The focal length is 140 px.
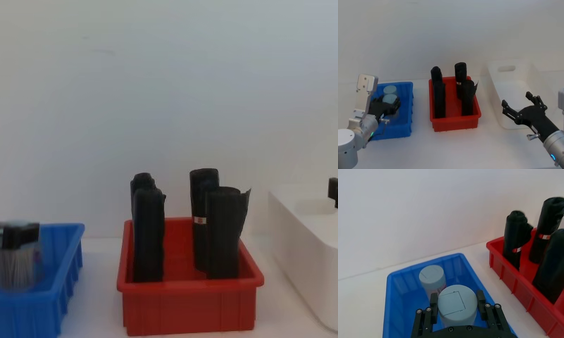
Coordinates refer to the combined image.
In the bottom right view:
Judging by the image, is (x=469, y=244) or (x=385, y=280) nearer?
(x=385, y=280)

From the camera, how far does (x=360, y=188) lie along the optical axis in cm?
29.7

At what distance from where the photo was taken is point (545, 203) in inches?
11.17

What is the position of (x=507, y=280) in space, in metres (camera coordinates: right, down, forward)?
(0.128, 0.066, 0.317)

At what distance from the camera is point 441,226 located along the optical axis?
15.99 inches

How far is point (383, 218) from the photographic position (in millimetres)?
345

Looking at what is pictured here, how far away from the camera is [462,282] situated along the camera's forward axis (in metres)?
0.345

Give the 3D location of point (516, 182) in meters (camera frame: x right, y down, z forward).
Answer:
(0.184, -0.198, 0.393)

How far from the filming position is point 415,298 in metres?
0.321

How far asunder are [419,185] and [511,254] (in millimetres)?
262

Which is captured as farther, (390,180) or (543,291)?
(390,180)

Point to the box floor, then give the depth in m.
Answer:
(415,305), 0.305 m

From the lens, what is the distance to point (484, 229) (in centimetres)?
45.7

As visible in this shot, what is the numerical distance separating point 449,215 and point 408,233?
12.5 cm

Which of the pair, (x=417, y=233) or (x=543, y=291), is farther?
(x=417, y=233)

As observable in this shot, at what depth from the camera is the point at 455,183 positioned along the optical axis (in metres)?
0.350

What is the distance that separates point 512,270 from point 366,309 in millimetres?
334

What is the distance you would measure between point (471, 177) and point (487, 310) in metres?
0.325
